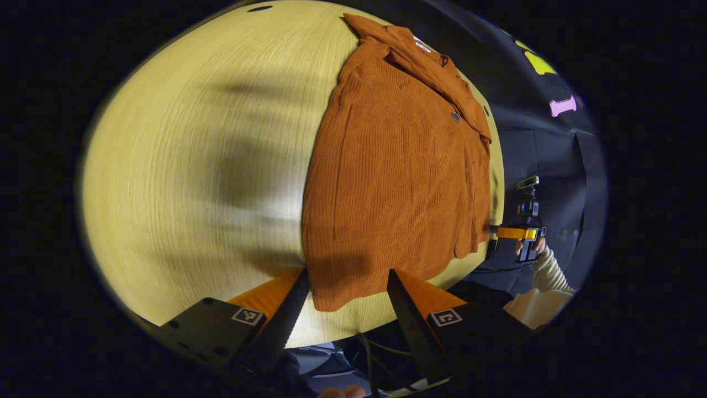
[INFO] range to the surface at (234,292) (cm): 10.7
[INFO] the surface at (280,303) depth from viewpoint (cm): 7.7
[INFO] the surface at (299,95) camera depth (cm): 12.7
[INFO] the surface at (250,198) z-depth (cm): 11.5
